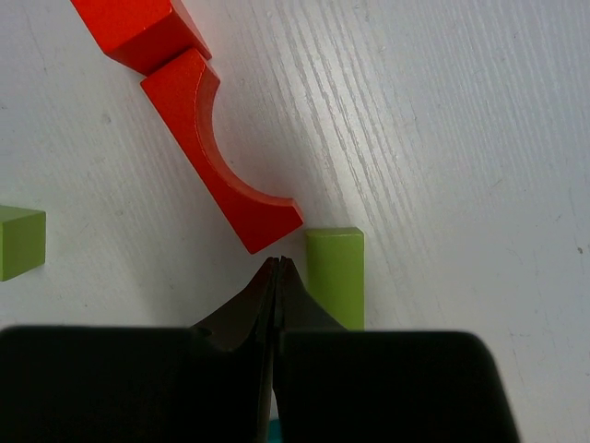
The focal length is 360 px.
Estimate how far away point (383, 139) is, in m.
0.157
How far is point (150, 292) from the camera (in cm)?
17.0
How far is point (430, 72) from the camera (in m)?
0.151
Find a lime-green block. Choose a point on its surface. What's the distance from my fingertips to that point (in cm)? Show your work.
Where the fingertips would meet: at (279, 267), depth ≈ 14.9 cm
Lime-green block: at (335, 249), depth ≈ 15.5 cm
Forward = object depth - fingertip depth = 15.5 - 14.9 = 0.6 cm
Right of the fingertips ≈ 2.3 cm
Down from the fingertips ≈ -0.7 cm
Distance = sqrt(forward^2 + right^2 + down^2) = sqrt(0.6^2 + 2.3^2 + (-0.7)^2) = 2.5 cm
